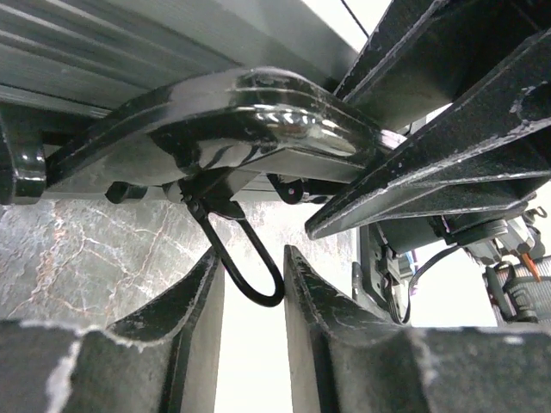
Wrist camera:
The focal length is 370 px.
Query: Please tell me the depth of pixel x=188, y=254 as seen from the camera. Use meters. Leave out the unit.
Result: 0.203
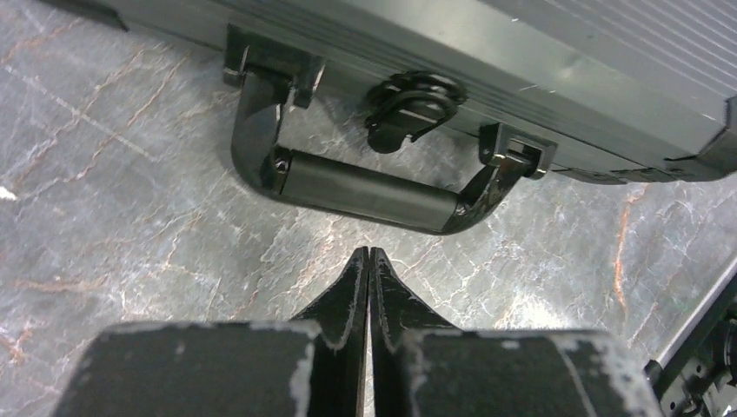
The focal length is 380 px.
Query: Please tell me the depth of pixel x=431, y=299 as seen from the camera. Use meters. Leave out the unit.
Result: 0.219
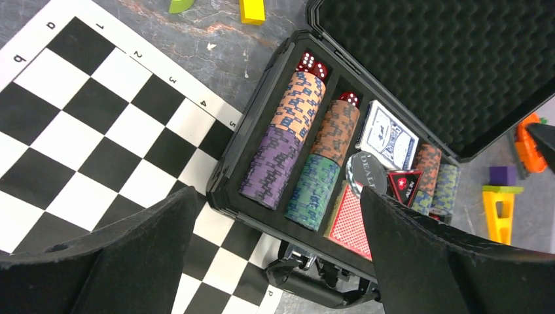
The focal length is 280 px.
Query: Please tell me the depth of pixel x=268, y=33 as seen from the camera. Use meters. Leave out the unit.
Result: 0.337
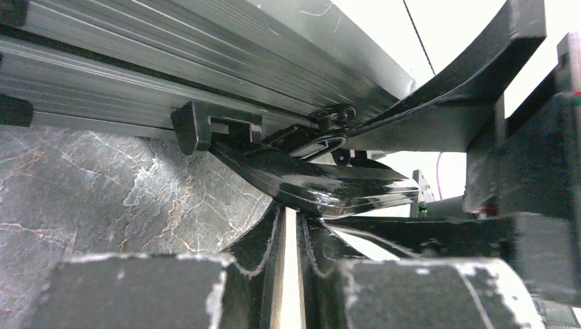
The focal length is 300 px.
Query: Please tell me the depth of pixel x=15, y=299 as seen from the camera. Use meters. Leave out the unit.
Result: 0.094
